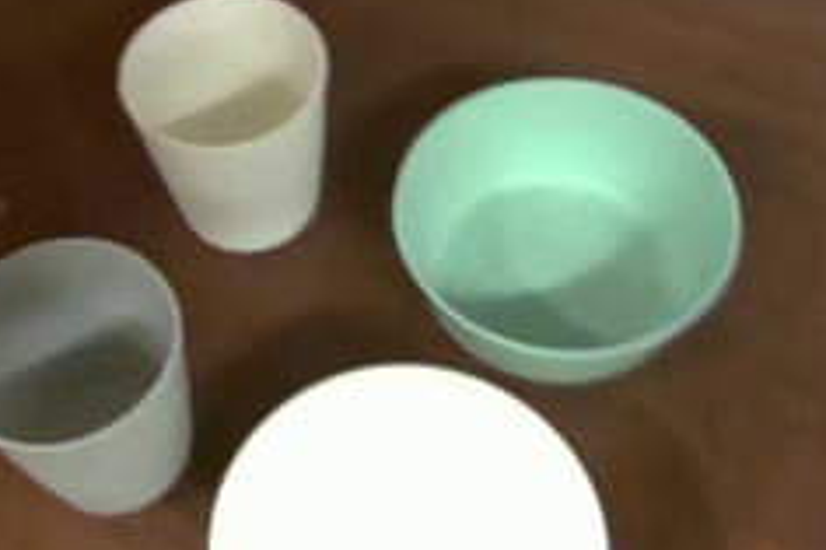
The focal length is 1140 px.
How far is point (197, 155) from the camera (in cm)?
40.7
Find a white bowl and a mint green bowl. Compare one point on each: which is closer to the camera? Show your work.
White bowl: pixel (411, 541), depth ≈ 38.8 cm
Mint green bowl: pixel (568, 208), depth ≈ 45.4 cm
Comparison: 38.8 < 45.4
Closer: white bowl
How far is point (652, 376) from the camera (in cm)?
41.5
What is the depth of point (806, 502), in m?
0.382
